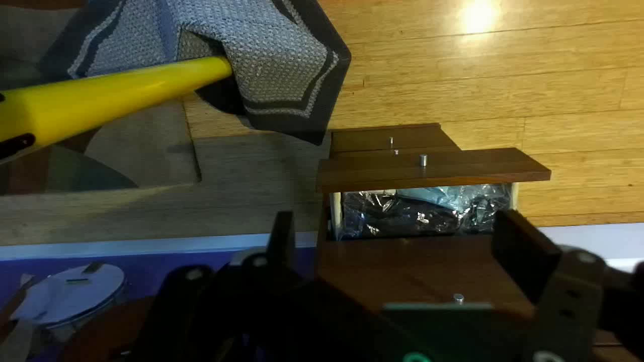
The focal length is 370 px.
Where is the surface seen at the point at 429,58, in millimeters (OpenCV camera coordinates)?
(345, -402, 1194)

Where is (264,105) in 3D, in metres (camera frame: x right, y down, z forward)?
(-0.186, -0.247, 1.179)

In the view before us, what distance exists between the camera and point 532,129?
124.7 centimetres

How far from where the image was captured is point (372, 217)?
71.1 cm

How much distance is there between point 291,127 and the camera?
129.7 cm

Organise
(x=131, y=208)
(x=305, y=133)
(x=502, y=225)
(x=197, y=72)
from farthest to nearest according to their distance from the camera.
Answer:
(x=131, y=208), (x=305, y=133), (x=197, y=72), (x=502, y=225)

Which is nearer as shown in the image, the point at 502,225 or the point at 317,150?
the point at 502,225

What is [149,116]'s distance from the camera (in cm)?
133.2

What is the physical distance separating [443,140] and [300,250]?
0.71m

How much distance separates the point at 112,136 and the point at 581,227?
1.76m

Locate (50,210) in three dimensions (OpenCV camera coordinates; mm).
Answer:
(-1114, 114, 1511)

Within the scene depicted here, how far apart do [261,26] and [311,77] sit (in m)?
0.22

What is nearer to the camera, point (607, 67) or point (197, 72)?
point (197, 72)

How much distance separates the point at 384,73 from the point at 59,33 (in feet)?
3.59

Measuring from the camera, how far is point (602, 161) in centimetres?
127.1

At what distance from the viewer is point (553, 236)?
4.373ft

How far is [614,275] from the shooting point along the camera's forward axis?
0.373 ft

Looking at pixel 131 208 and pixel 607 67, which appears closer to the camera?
pixel 607 67

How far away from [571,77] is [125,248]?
1.75 meters

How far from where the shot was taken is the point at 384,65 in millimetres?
1213

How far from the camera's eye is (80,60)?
1259 millimetres

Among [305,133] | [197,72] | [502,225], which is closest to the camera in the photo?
[502,225]

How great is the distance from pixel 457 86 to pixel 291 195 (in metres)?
0.70
